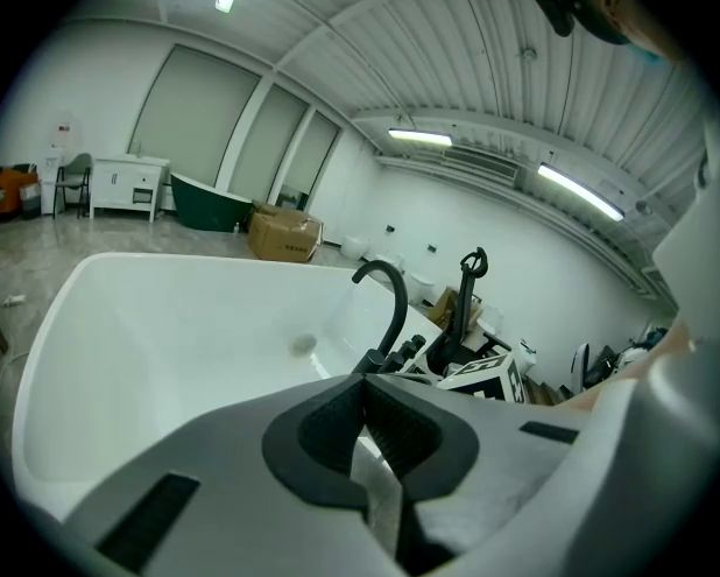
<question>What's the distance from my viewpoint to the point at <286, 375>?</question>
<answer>80.9 centimetres</answer>
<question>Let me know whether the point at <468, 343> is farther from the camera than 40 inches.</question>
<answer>yes</answer>
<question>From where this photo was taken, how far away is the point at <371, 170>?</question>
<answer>397.2 centimetres</answer>
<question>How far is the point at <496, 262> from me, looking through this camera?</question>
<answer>264.1 centimetres</answer>
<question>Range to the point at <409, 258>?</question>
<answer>372.0 centimetres</answer>
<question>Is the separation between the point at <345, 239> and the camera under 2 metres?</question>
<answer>no</answer>
